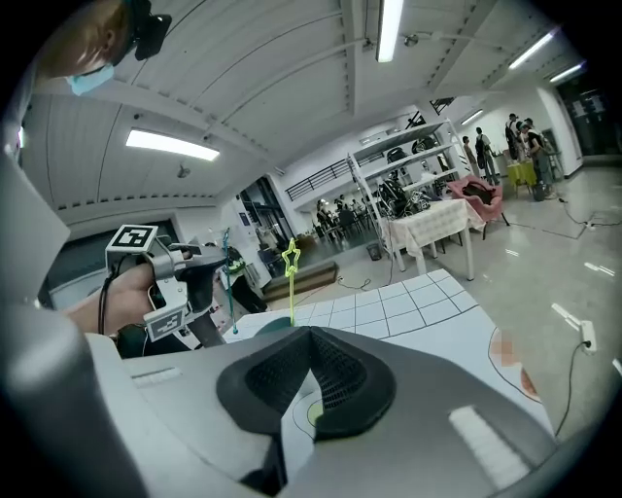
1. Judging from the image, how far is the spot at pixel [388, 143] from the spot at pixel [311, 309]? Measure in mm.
Somewhere around 2752 mm.
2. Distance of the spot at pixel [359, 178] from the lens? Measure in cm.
234.1 cm or so.
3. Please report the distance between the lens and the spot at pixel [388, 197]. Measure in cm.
The depth is 134.7 cm.
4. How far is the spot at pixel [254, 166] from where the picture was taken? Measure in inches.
112.4 in.
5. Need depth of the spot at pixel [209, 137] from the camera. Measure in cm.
Close to 154.6 cm.
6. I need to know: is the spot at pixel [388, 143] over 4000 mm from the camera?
no
